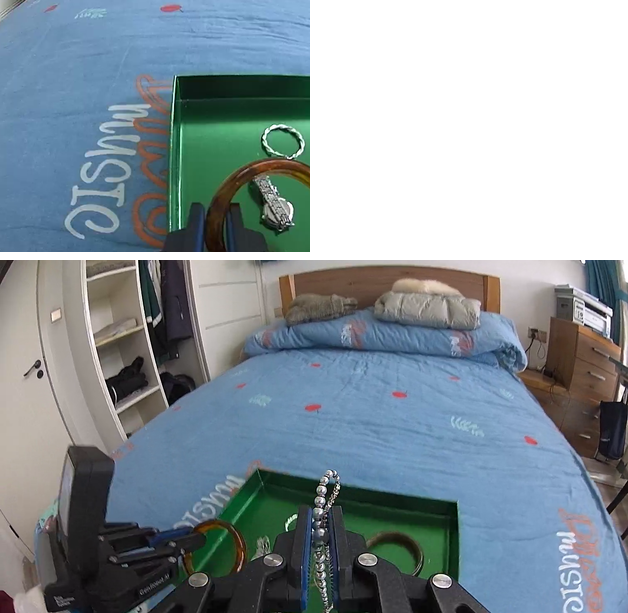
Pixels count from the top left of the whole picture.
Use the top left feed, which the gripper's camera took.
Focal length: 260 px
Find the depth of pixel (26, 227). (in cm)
19.7 centimetres
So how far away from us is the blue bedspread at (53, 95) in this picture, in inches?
12.6 inches
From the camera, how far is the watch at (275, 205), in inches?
6.3 inches
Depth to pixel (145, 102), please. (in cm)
27.8 centimetres
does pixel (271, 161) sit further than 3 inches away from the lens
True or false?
true
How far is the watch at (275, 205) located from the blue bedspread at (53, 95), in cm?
28.9 centimetres
